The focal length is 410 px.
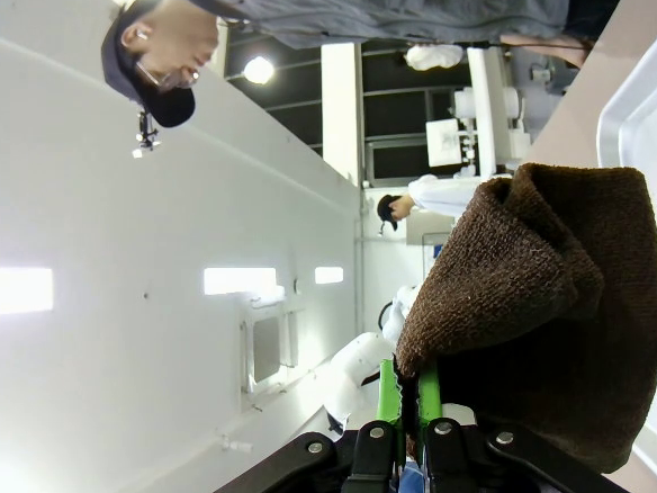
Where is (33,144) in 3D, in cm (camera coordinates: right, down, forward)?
(-121.3, -43.3, 135.1)

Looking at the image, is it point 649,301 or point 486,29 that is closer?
point 649,301

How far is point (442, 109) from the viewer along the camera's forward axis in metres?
6.412

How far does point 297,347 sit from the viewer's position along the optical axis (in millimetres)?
3901

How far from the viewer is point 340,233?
17.870ft

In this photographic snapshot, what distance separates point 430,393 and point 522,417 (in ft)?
0.173

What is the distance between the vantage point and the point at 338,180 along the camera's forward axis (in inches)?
217.14

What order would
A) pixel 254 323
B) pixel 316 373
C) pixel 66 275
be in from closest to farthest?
pixel 66 275
pixel 254 323
pixel 316 373

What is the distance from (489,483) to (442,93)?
7.133 meters

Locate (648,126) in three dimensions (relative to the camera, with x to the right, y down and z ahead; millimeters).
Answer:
(316, -122, 306)

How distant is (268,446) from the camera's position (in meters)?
3.115

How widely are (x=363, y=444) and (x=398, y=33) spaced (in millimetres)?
659

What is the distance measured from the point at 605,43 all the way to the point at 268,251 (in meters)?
3.244

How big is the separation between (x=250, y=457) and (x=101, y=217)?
213.6cm

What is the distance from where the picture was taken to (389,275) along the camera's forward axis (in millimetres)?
6042

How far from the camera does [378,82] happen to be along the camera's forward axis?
6649mm

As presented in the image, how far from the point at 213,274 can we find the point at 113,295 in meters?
0.922

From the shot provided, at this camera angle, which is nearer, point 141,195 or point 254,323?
point 141,195

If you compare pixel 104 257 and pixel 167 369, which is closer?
pixel 104 257

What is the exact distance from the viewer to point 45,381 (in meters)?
1.341

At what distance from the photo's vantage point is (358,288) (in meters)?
6.020

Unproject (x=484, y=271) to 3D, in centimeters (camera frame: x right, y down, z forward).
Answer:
(4.7, 0.7, 11.8)

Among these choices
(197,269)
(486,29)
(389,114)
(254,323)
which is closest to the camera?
(486,29)
